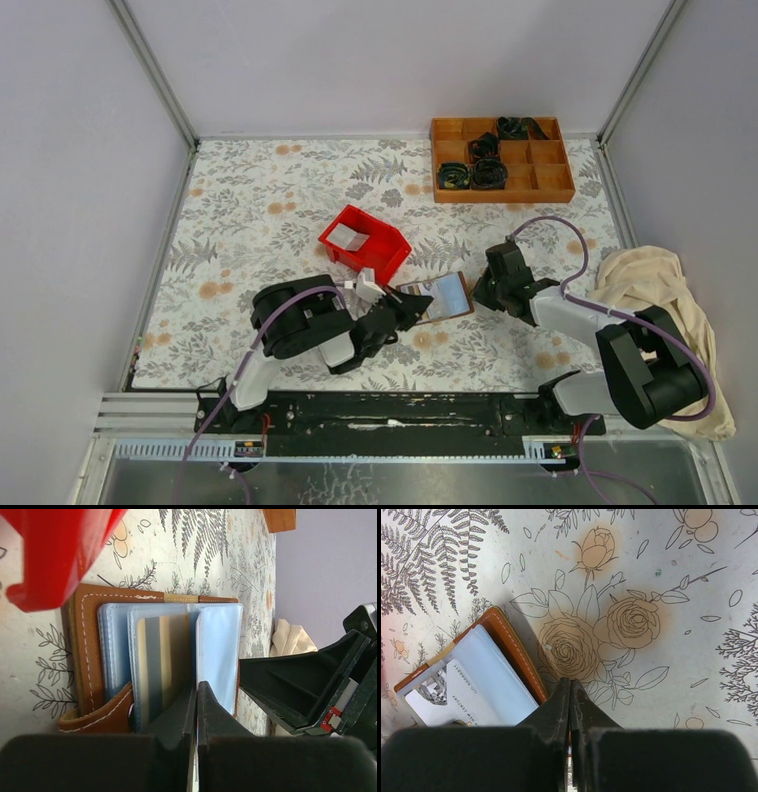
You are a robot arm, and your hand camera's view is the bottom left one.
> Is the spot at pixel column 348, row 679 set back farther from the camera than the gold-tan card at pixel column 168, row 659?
Yes.
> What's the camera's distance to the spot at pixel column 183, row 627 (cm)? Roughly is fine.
~14 cm.
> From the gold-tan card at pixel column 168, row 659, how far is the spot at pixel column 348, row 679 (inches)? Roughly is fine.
~6 in.
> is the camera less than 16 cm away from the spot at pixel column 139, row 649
Yes.
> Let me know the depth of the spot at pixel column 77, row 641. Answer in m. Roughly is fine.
~0.09 m.
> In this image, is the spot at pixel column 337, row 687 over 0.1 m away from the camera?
Yes.
